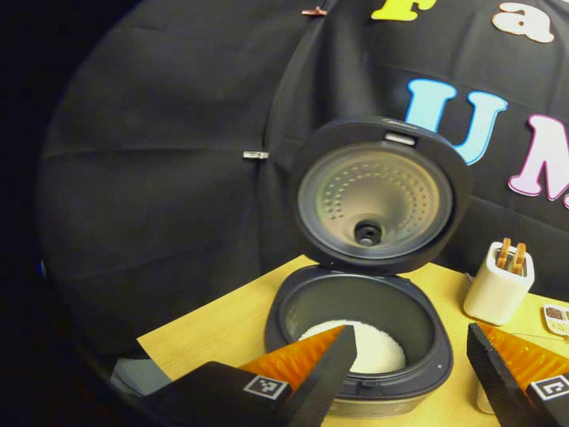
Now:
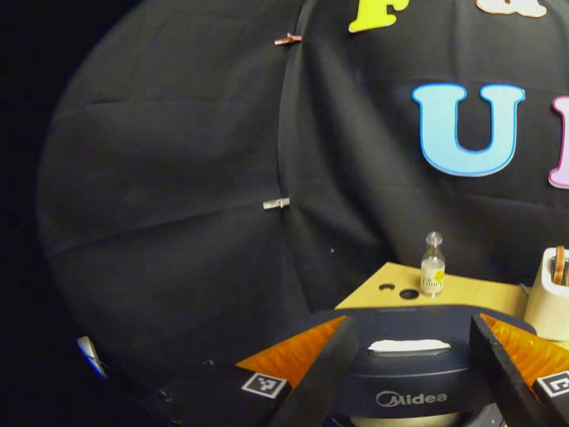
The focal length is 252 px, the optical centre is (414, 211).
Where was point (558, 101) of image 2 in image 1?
[534, 118]
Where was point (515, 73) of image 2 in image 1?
[504, 86]
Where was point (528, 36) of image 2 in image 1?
[527, 57]
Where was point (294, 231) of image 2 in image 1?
[264, 185]
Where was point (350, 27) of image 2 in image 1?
[374, 14]
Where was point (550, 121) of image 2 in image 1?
[522, 133]
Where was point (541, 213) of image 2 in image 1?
[494, 211]
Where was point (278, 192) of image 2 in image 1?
[260, 146]
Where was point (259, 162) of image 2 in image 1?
[252, 114]
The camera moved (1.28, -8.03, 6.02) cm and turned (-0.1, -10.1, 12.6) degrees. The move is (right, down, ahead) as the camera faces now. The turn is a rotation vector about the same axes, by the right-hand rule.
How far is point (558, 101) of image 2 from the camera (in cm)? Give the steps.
In image 1: (534, 118)
Lens distortion: too large to triangulate
Depth ≈ 55.1 cm
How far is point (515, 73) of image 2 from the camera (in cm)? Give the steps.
In image 1: (504, 86)
Lens distortion: too large to triangulate
Depth ≈ 57.7 cm
